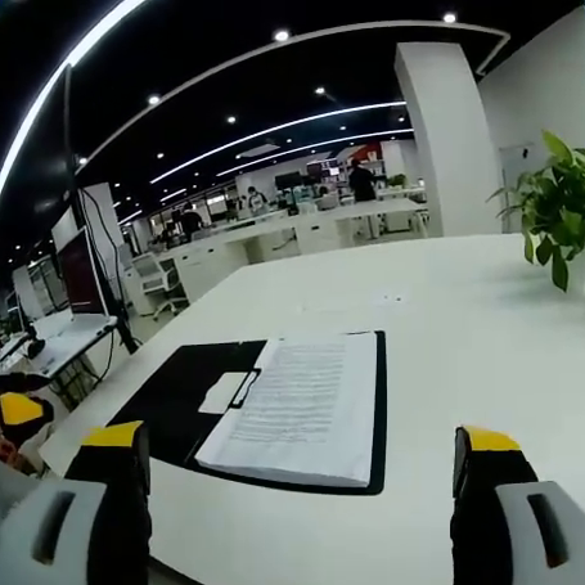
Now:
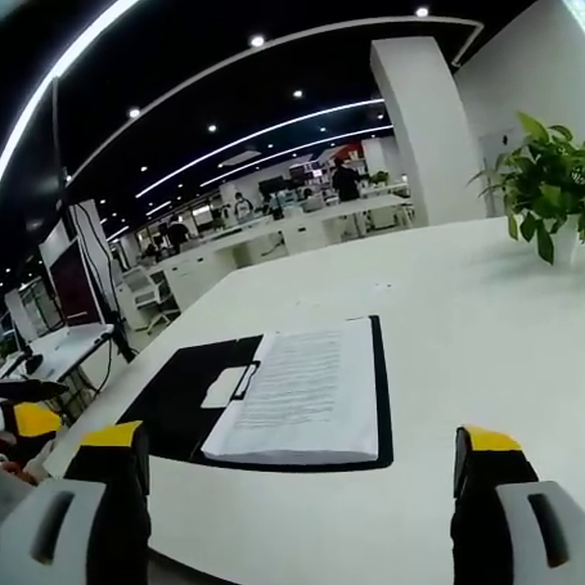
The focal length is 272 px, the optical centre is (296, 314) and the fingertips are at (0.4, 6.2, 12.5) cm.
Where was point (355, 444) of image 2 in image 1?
[348, 468]
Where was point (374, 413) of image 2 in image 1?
[370, 437]
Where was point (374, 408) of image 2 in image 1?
[371, 432]
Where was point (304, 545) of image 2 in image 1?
[291, 563]
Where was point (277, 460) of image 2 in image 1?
[270, 477]
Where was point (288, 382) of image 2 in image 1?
[287, 396]
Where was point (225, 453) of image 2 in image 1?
[219, 463]
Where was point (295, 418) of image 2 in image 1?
[290, 435]
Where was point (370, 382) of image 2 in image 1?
[370, 403]
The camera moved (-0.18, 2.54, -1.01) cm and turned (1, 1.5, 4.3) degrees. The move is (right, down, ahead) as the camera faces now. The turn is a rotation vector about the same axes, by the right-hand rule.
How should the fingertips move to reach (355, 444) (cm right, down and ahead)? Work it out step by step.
In image 1: (348, 468)
Lens distortion: too large to triangulate
Depth ≈ 25.2 cm
Right of the camera ≈ 6.1 cm
Down from the camera ≈ 13.4 cm
Offset = (right, down, depth) - fingertips = (6.1, 13.4, 25.2) - (0.4, 6.2, 12.5) = (5.7, 7.2, 12.7) cm
Would the fingertips close on that exact spot? no
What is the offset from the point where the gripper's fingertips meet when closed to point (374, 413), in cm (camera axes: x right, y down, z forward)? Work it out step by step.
In image 1: (370, 437)
Lens distortion: too large to triangulate
Depth ≈ 28.7 cm
Right of the camera ≈ 8.9 cm
Down from the camera ≈ 11.4 cm
Offset = (right, down, depth) - fingertips = (8.9, 11.4, 28.7) - (0.4, 6.2, 12.5) = (8.5, 5.2, 16.2) cm
Would the fingertips close on that exact spot? no
